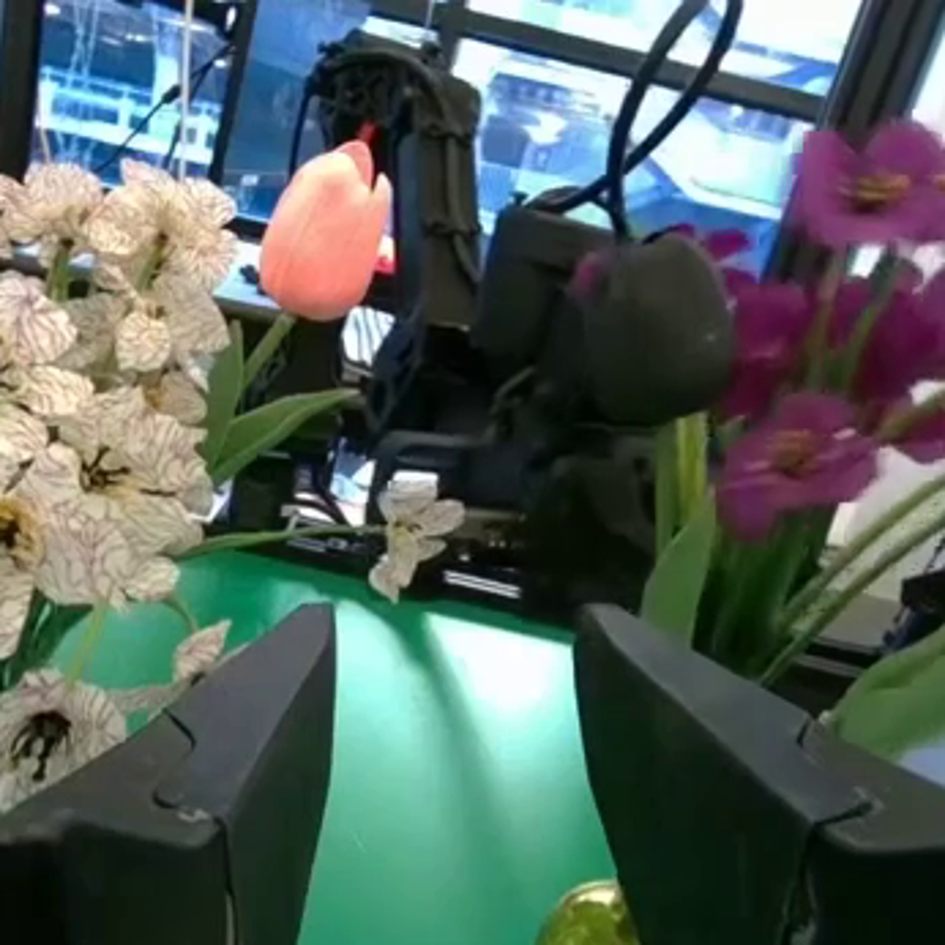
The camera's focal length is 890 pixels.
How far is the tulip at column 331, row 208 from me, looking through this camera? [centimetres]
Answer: Maybe 24.7 centimetres.
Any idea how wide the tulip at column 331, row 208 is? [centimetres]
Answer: My estimate is 3.0 centimetres.
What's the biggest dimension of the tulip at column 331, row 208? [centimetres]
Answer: I'd say 4.9 centimetres.
